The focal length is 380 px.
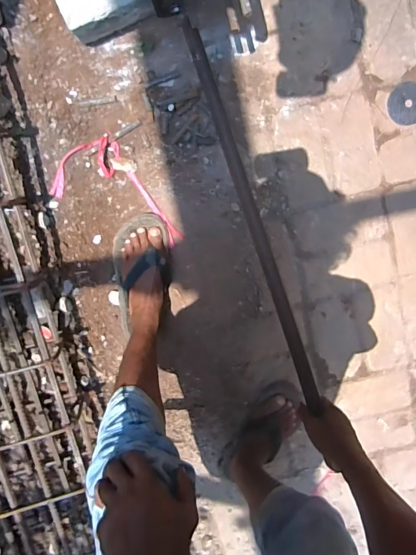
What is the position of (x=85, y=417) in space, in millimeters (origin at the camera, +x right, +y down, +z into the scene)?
(-276, 302, 891)

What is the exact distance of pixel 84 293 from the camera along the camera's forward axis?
0.837 m

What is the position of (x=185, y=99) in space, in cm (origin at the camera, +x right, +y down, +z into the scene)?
(-4.8, -37.2, 74.1)

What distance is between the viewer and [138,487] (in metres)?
0.468

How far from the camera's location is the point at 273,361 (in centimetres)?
93.3

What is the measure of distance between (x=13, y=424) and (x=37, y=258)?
0.373 meters

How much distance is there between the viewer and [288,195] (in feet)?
2.713

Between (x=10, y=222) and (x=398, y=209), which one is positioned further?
(x=398, y=209)

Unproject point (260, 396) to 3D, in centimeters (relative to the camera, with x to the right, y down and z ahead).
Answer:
(12.1, 27.0, 95.3)

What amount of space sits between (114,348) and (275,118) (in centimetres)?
62.1

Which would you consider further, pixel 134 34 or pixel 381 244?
pixel 381 244

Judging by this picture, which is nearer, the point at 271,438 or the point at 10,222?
the point at 10,222

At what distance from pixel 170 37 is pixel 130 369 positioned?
0.641 metres

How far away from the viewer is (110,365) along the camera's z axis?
0.897 m

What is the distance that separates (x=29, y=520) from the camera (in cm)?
93.3

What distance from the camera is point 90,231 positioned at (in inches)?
31.75

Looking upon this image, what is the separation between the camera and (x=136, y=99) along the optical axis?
74.2 centimetres

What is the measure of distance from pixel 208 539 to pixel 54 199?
957 millimetres

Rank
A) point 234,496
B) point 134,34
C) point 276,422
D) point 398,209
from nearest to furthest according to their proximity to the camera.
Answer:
1. point 134,34
2. point 398,209
3. point 276,422
4. point 234,496

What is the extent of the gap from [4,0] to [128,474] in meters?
0.841

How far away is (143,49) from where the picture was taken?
714 mm

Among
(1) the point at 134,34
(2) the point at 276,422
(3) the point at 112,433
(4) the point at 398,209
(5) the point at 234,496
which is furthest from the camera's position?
(5) the point at 234,496

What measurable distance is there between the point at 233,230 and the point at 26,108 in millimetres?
499
